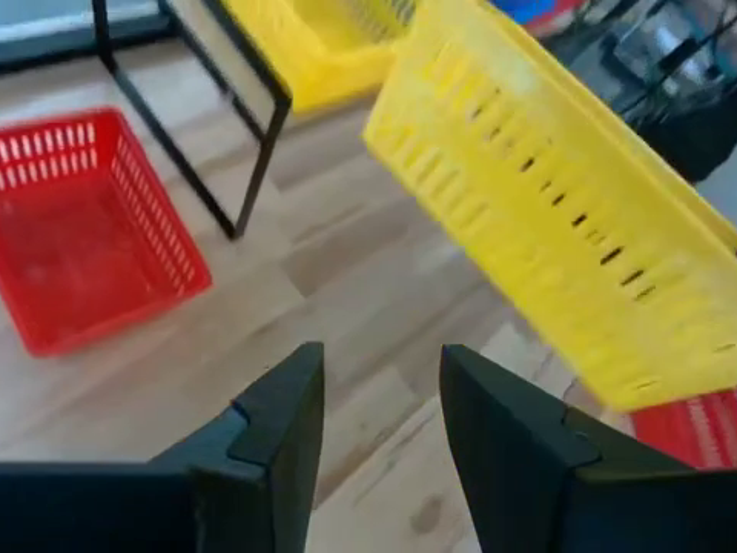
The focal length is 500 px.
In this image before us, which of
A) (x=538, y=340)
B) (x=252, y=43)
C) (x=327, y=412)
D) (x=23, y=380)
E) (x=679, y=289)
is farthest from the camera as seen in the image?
(x=538, y=340)

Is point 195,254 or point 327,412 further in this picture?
point 327,412

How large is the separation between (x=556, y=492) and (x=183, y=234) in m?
0.311

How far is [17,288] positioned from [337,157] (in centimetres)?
29.8

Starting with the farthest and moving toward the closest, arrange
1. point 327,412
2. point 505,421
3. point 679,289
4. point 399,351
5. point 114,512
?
point 399,351 > point 327,412 > point 679,289 > point 505,421 > point 114,512

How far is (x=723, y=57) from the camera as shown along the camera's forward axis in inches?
50.99

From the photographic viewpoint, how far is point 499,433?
0.250 feet

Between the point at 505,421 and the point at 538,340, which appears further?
the point at 538,340

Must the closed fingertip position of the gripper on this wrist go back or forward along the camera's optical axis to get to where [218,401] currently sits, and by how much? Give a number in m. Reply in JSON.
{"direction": "forward", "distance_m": 0.244}

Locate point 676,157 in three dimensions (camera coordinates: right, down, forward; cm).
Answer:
(35.3, -13.6, 58.3)

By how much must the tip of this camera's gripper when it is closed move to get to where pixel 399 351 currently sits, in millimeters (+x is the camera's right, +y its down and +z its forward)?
(22, 46, 330)

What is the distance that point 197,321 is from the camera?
37.0 cm

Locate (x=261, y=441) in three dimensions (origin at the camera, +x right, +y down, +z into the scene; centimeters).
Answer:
(-1.4, 2.1, 6.2)

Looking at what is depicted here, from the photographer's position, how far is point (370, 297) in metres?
0.449

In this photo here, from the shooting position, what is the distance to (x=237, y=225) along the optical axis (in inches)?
14.97

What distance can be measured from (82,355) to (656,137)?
622mm

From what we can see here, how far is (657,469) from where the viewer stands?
58 millimetres

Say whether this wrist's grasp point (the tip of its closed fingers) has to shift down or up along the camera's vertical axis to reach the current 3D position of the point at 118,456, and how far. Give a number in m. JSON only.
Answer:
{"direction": "down", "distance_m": 0.097}

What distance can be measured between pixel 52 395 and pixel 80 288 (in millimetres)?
75

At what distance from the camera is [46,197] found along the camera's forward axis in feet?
1.155

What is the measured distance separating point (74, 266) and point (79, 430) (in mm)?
114

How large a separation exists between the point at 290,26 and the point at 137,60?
0.234m

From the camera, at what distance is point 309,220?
452 millimetres

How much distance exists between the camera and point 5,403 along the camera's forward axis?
0.296 m

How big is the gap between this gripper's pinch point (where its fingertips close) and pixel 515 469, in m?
0.042

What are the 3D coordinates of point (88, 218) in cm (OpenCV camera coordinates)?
(-20.9, -4.3, 36.1)
